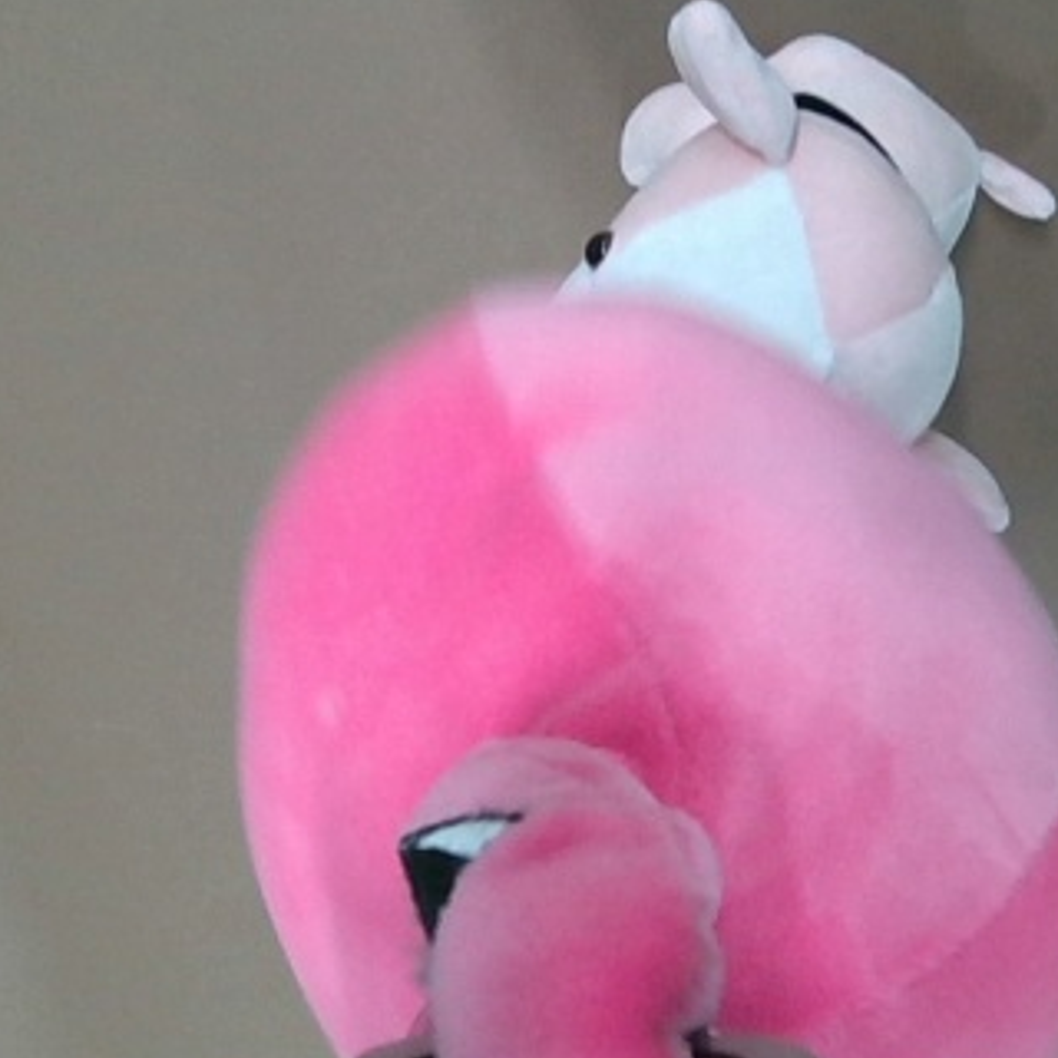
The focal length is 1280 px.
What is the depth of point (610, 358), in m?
0.182
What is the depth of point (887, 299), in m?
0.316
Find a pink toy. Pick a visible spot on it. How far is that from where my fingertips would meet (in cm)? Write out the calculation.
Where the fingertips would meet: at (601, 977), depth ≈ 16.4 cm
Pink toy: at (623, 619), depth ≈ 16.6 cm
Forward = object depth - fingertip depth = 16.6 - 16.4 = 0.2 cm
Right of the fingertips ≈ 0.3 cm
Down from the fingertips ≈ -4.6 cm
Distance = √(forward² + right² + down²) = √(0.2² + 0.3² + (-4.6)²) = 4.6 cm
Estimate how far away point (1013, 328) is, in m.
0.482
